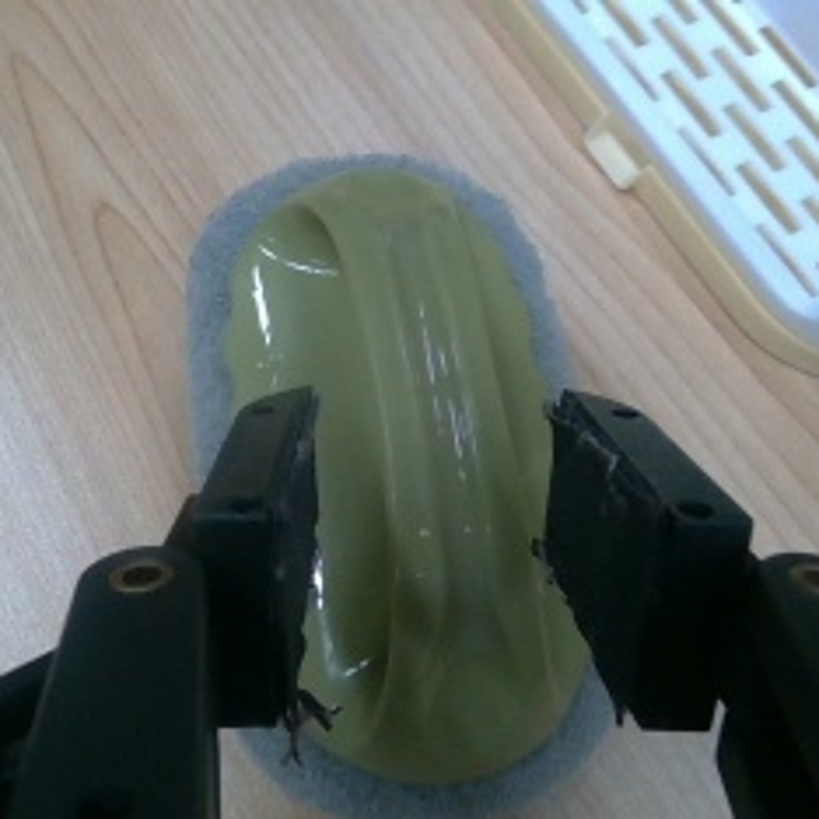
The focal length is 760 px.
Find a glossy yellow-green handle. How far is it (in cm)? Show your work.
Pixel: (379, 309)
Edges: (339, 179), (481, 775)
Apparent size = √((481 - 339)² + (775 - 179)²) = 613 px
Actual size ≈ 10.9 cm
Distance = focal length × actual size / apparent size = 760 × 10.9 / 613 = 13.5 cm
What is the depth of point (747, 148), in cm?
19.4
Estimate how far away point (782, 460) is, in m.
0.183
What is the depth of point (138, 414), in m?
0.168
